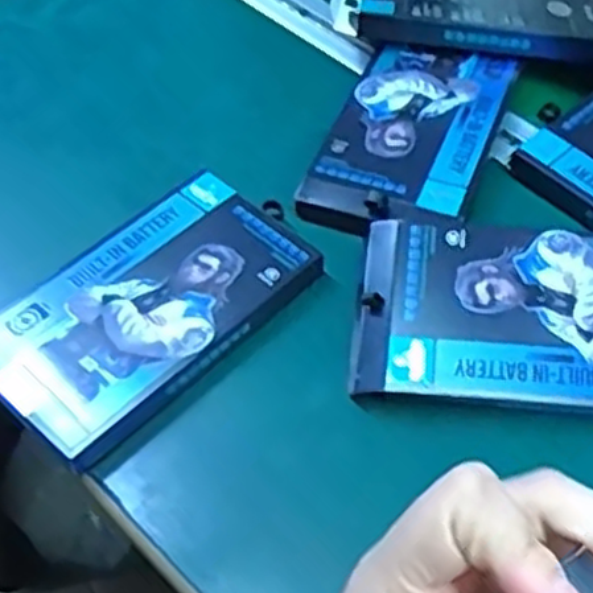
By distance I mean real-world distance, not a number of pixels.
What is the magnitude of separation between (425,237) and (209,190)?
0.416ft

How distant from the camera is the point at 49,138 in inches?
22.50

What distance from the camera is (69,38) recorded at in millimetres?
614

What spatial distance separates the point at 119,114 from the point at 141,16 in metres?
0.095

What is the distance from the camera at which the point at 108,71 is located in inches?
23.19

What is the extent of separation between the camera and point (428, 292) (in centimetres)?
43.8

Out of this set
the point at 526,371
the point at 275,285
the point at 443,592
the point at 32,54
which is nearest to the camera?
the point at 443,592

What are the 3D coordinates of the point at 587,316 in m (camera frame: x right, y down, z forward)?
(0.141, 0.010, 0.424)

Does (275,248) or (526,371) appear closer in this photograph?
(526,371)

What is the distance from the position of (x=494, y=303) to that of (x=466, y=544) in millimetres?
236

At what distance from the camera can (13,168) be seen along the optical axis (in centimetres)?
57.6

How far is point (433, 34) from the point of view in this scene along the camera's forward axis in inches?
21.87

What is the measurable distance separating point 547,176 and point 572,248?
70mm

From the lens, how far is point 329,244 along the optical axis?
486 millimetres

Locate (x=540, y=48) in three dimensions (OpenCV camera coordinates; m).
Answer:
(0.153, -0.155, 0.549)

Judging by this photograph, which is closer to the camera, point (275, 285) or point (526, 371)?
point (526, 371)

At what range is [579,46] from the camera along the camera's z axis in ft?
1.796

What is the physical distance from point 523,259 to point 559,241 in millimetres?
21

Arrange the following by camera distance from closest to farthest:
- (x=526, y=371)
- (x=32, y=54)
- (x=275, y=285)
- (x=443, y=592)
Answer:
(x=443, y=592), (x=526, y=371), (x=275, y=285), (x=32, y=54)

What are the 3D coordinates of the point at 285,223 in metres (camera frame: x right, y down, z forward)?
(-0.005, -0.040, 0.498)

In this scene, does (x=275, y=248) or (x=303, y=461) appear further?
(x=275, y=248)

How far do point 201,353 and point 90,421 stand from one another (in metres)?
0.060

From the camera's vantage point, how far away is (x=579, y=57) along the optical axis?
1.810 ft
